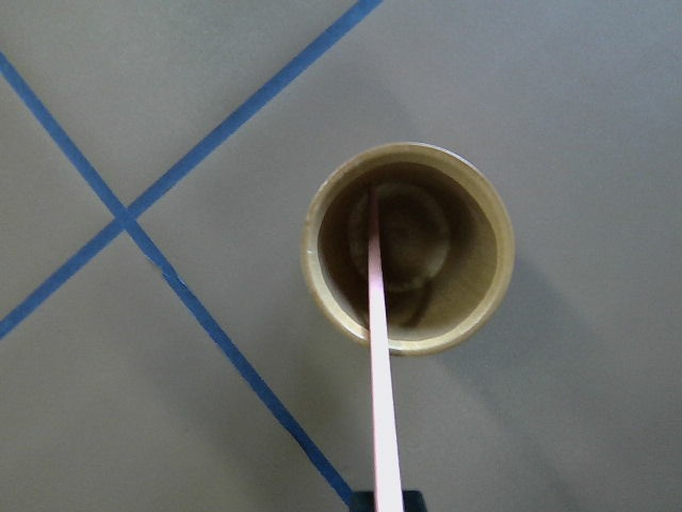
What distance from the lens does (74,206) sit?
33.8 centimetres

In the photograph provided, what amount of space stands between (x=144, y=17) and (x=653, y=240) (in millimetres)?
356

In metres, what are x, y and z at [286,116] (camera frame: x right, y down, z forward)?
(-0.037, -0.090, 0.321)

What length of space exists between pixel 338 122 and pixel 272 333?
147mm

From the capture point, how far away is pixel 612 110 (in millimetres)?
302

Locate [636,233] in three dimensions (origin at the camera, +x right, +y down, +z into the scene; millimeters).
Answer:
(183, -13, 306)

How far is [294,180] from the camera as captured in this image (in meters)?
0.324

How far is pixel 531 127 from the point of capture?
0.308 meters

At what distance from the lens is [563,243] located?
31.1 centimetres

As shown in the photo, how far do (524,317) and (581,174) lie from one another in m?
0.096

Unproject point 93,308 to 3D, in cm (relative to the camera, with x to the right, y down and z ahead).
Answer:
(-17.3, 3.8, 34.3)

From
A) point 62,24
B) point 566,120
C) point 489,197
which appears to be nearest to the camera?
point 489,197

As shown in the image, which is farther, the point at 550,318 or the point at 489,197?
the point at 550,318

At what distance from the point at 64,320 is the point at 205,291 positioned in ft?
0.343

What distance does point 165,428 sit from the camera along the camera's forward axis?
1.131 ft

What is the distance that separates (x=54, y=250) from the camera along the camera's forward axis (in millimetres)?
342

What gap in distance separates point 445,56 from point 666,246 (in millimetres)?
182

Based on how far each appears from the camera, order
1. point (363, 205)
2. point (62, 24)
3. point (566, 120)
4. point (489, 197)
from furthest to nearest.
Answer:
1. point (62, 24)
2. point (566, 120)
3. point (363, 205)
4. point (489, 197)

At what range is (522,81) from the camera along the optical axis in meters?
0.306

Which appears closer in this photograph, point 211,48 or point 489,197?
point 489,197

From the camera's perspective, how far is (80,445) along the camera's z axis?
1.153 feet

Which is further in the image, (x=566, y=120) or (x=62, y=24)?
(x=62, y=24)

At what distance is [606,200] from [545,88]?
0.080 meters
